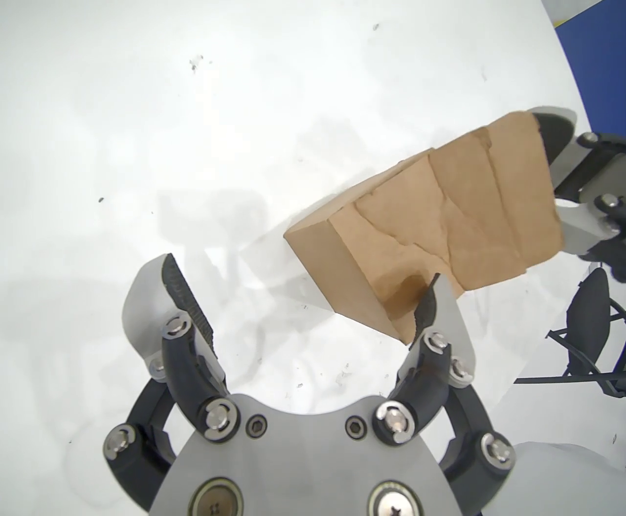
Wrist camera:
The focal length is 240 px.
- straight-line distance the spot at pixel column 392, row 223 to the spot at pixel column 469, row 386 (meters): 0.07
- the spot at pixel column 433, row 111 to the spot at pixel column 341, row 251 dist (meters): 0.22
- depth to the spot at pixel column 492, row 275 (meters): 0.12
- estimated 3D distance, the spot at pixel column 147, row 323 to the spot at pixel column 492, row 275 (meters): 0.16
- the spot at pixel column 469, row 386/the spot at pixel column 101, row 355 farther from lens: spot at pixel column 101, row 355
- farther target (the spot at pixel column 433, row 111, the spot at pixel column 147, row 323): spot at pixel column 433, row 111
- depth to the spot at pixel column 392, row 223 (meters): 0.12
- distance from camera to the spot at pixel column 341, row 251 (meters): 0.12
